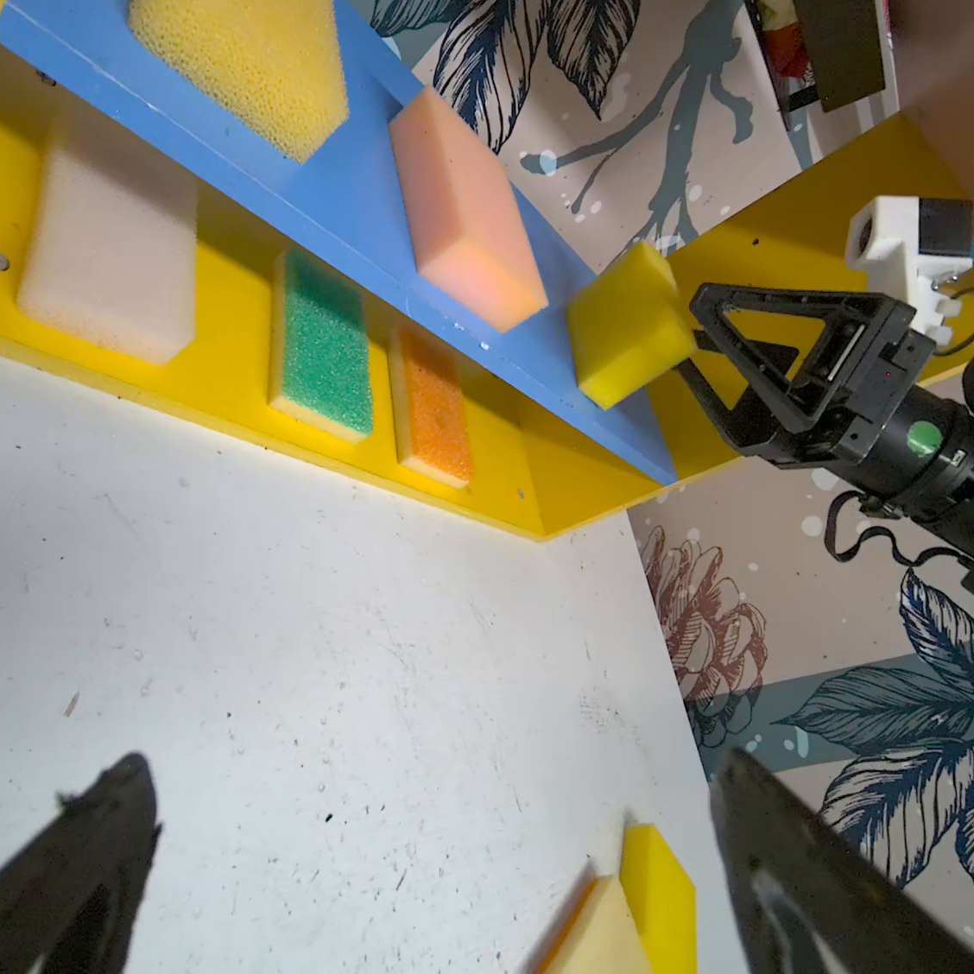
If the orange sponge at (471, 249) drifted to the left in the image, would it gain clearance from the yellow sponge at (230, 4)?
Answer:
no
To bring the green sponge at (322, 353) into the middle of the view after focusing on the orange sponge at (471, 249), should I tell the operator to pan right or left?
Answer:
left
If you set aside whichever of the green sponge at (322, 353) and the yellow sponge at (230, 4) is farther from the camera, is the yellow sponge at (230, 4) what remains?
Answer:
yes
If the white sponge at (109, 288) were pushed toward the left edge of the photo, would it get horizontally farther from the green sponge at (322, 353)?
Answer:
yes
Suppose another picture is butted against this photo's right edge. Is the white sponge at (109, 288) nearer that shared border than the opposite edge?
Answer:
no
Which is safer from a crop that removes the bottom part of the photo, the yellow sponge at (230, 4) or the green sponge at (322, 353)?
Answer:
the yellow sponge
